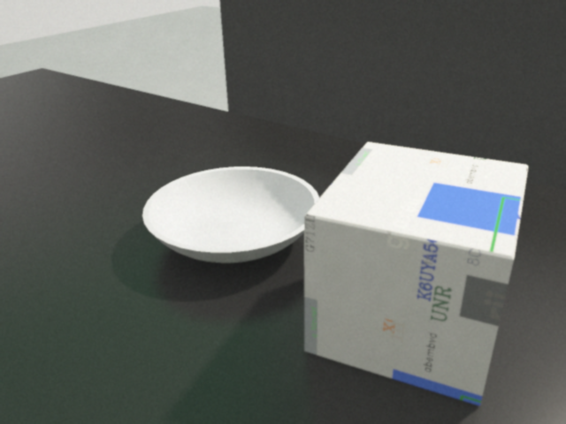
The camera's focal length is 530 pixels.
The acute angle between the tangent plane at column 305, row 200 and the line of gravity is 34 deg.
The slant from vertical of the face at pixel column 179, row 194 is 36 deg.
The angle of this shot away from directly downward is 61 deg.
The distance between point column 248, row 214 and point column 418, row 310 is 0.151 metres.
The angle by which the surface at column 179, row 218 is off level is 36 deg.
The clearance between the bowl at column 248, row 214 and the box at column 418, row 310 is 0.024 metres.
